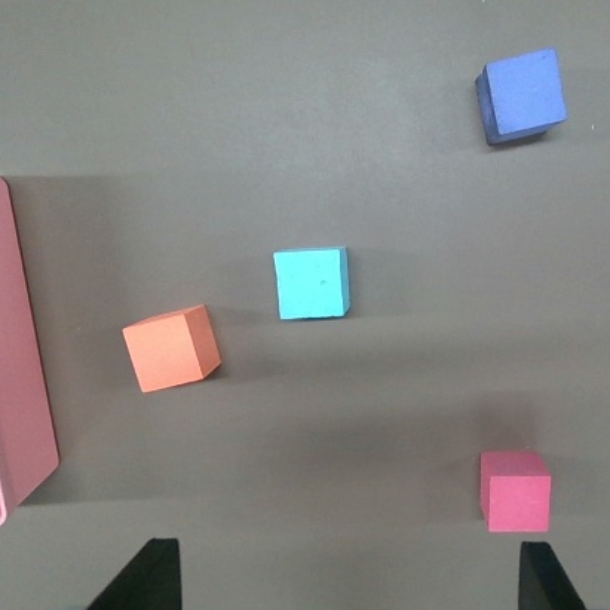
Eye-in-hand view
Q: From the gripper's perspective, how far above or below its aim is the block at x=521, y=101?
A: 23.0 centimeters up
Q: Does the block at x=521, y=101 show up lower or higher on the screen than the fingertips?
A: higher
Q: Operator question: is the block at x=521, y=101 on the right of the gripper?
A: yes
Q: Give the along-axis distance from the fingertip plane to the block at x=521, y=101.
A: about 33.3 centimeters
